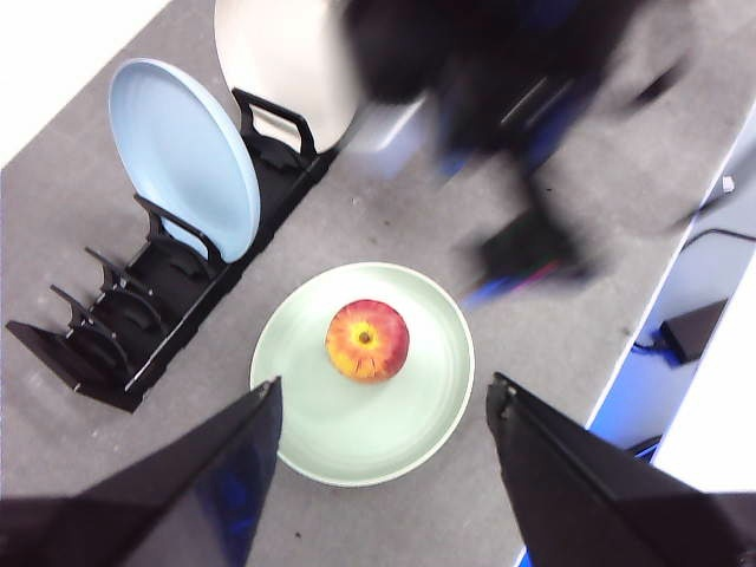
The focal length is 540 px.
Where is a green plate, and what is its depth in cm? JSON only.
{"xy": [352, 434], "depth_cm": 46.4}
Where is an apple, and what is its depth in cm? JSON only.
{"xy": [369, 336], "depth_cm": 45.0}
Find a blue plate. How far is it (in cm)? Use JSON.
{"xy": [184, 158], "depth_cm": 53.8}
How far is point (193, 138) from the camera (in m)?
0.511
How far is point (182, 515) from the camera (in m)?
0.080
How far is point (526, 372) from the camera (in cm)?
46.1
